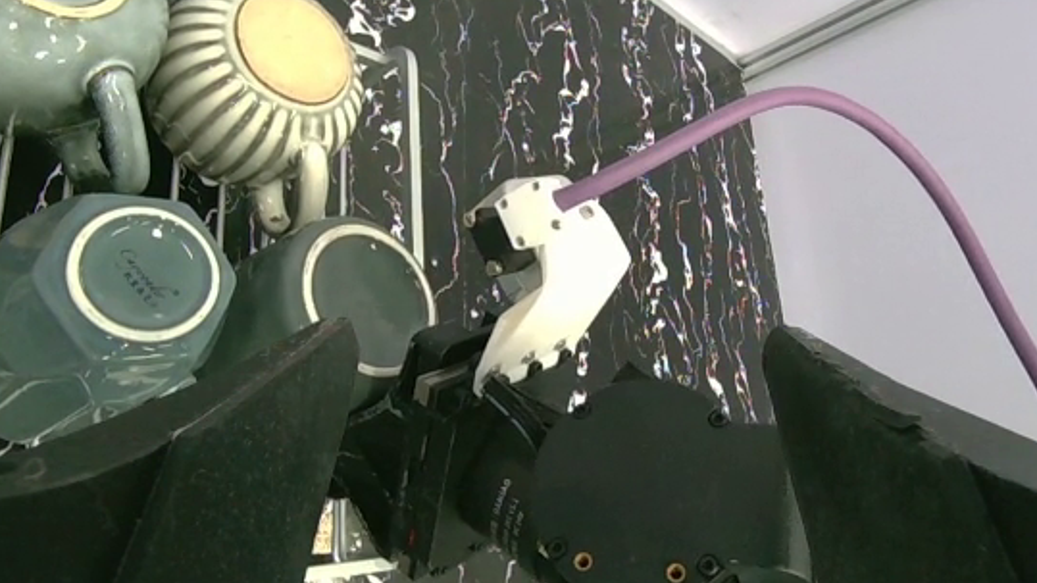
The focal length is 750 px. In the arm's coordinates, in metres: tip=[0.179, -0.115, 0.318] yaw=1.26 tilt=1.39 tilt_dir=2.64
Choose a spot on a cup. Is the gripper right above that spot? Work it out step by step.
Cup: pixel (91, 312)
Going straight down, the gripper lands at: (75, 488)
Gap right in the image ≈ -0.046 m, after correcting for the viewing angle (in raw pixels, the point is right of the landing spot)
Gap up in the image ≈ 0.036 m
Image right, in the arm's axes = (cos(yaw), sin(yaw)) = (cos(1.26), sin(1.26)) = (0.306, 0.952)
Image up, in the arm's axes = (-sin(yaw), cos(yaw)) = (-0.952, 0.306)
Move = gap right · image right + gap up · image up = -0.046 · (0.306, 0.952) + 0.036 · (-0.952, 0.306) = (-0.048, -0.033) m
Target = tip + move = (0.179, -0.115) + (-0.048, -0.033) = (0.131, -0.148) m
Distance to move = √((-0.048)² + (-0.033)²) = 0.058 m
Lined up (within 0.02 m)? 0.058 ≥ 0.02, so no
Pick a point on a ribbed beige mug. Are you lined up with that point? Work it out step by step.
Ribbed beige mug: pixel (252, 95)
Going straight down, the gripper lands at: (75, 488)
Gap right in the image ≈ -0.001 m
Gap up in the image ≈ 0.163 m
Image right, in the arm's axes = (cos(yaw), sin(yaw)) = (cos(1.26), sin(1.26)) = (0.306, 0.952)
Image up, in the arm's axes = (-sin(yaw), cos(yaw)) = (-0.952, 0.306)
Move = gap right · image right + gap up · image up = -0.001 · (0.306, 0.952) + 0.163 · (-0.952, 0.306) = (-0.155, 0.049) m
Target = tip + move = (0.179, -0.115) + (-0.155, 0.049) = (0.024, -0.066) m
Distance to move = √((-0.155)² + 0.049²) = 0.163 m
Lined up (within 0.02 m)? 0.163 ≥ 0.02, so no
